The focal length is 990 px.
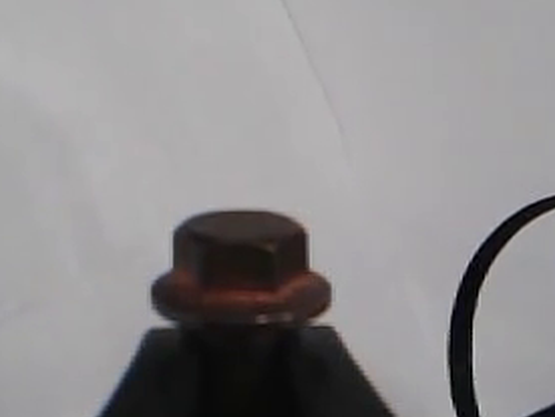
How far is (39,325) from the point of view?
1.235ft

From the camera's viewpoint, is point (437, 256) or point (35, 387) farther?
point (437, 256)

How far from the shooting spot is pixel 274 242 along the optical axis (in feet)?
0.35

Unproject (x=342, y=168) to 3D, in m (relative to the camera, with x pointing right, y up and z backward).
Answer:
(0.047, 0.029, -0.711)

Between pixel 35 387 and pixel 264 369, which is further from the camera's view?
pixel 35 387

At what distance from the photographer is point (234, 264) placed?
0.352 ft

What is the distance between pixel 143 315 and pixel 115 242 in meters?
0.03

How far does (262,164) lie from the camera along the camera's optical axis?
23.51 inches

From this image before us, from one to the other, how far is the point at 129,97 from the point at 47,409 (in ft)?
0.60

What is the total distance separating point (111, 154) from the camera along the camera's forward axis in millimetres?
462

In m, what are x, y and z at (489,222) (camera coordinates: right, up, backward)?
(0.148, -0.009, -0.710)

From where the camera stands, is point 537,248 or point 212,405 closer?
point 212,405

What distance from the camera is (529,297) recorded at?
2.333 ft

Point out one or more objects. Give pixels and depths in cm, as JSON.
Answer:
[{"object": "copper-coloured bolt", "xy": [240, 268], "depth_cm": 10.7}]

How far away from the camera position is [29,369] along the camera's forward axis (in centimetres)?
36.4

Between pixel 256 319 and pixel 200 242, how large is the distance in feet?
0.03

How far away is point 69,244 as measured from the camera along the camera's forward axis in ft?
1.34

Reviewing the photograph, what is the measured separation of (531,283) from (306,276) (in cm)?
62.0
